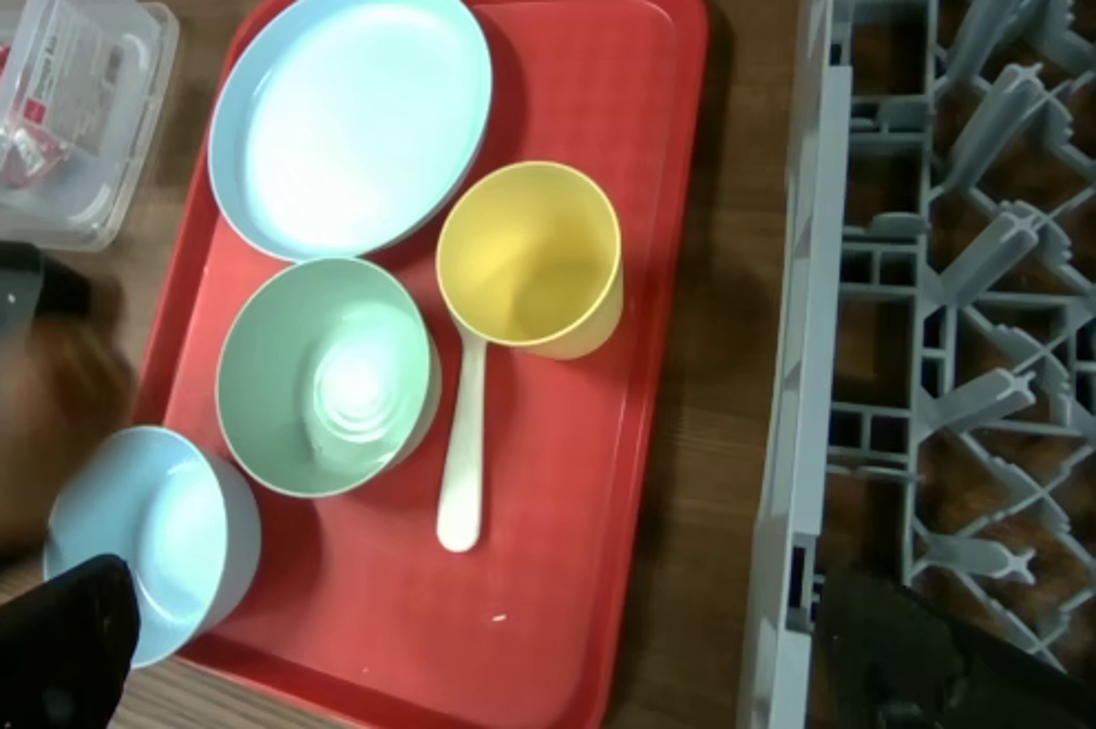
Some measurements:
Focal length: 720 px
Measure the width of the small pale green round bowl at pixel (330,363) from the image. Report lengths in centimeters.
11.5
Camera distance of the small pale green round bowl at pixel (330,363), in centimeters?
38.9
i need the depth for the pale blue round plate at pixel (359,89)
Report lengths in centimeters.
44.0
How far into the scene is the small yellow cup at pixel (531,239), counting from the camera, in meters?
0.342
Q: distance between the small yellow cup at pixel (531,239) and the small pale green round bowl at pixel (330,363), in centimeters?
13.1
